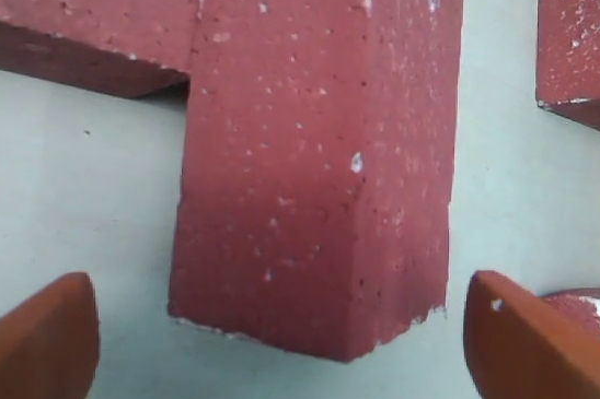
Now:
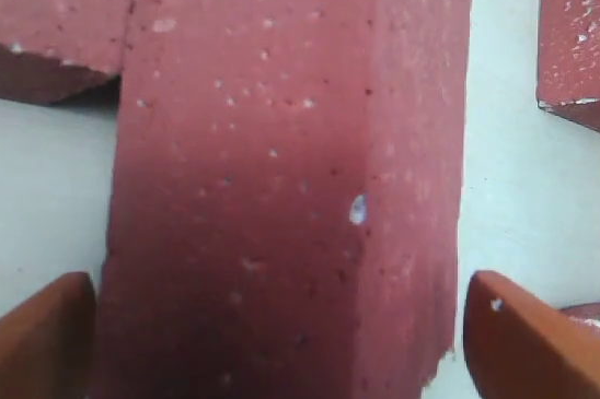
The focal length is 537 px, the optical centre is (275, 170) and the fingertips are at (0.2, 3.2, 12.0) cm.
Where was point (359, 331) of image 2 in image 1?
[356, 243]
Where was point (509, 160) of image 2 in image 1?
[509, 152]
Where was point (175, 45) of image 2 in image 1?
[229, 51]
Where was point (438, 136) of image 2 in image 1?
[426, 126]
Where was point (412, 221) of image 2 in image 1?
[401, 184]
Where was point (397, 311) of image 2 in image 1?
[389, 241]
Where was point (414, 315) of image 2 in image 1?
[403, 256]
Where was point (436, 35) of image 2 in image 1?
[422, 47]
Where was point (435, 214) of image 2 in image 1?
[424, 188]
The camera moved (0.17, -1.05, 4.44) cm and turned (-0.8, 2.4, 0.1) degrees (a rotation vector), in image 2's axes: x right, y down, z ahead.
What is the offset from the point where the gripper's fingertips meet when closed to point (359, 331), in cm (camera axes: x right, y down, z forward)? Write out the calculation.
Match in image 1: (356, 243)
Lens distortion: small
Without the rotation = (356, 243) rotated by (0.8, -2.4, -0.1) degrees = (333, 235)
Parallax in y = 235 − 331 = -96 px
Pixels from centre = 235 − 170 = 65 px
Depth = (focal length × move down − pixels from centre × move ahead) ÷ parallax = (537 × (-1.05) − 65 × 4.44) ÷ (-96) = (-563.85 − 288.6) ÷ (-96) = -852.45 ÷ (-96) = 8.9 cm
Right of the camera = (x − centre x) × depth ÷ focal length = (359 − 275) × 8.9 ÷ 537 = 1.4 cm
Down from the camera = (y − centre y) × depth ÷ focal length = (331 − 170) × 8.9 ÷ 537 = 2.7 cm
Offset = (right, down, depth) − fingertips = (1.4, 2.7, 8.9) − (0.2, 3.2, 12.0) = (1.2, -0.5, -3.1) cm
If I closed now, would that point be between the fingertips? maybe
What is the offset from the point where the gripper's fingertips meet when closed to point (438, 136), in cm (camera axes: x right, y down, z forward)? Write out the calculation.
Match in image 1: (426, 126)
Lens distortion: small
Without the rotation = (426, 126) rotated by (0.8, -2.4, -0.1) degrees = (402, 119)
Parallax in x = 402 − 438 = -36 px
Pixels from centre = 402 − 275 = 127 px
Depth = (focal length × move right − pixels from centre × move ahead) ÷ parallax = (537 × 0.17 − 127 × 4.44) ÷ (-36) = (91.29 − 563.88) ÷ (-36) = -472.59 ÷ (-36) = 13.1 cm
Right of the camera = (x − centre x) × depth ÷ focal length = (438 − 275) × 13.1 ÷ 537 = 4.0 cm
Down from the camera = (y − centre y) × depth ÷ focal length = (136 − 170) × 13.1 ÷ 537 = -0.8 cm
Offset = (right, down, depth) − fingertips = (4.0, -0.8, 13.1) − (0.2, 3.2, 12.0) = (3.8, -4.0, 1.1) cm
If I closed now, would that point be between the fingertips? no
